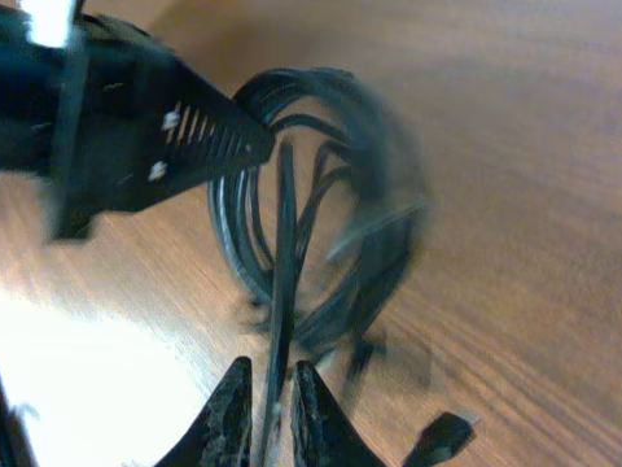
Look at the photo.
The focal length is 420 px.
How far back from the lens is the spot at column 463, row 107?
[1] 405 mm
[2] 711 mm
[1]
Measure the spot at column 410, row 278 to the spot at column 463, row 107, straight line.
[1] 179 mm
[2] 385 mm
[1]
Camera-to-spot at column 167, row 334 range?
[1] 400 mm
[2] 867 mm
[1]
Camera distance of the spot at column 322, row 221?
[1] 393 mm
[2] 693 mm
[1]
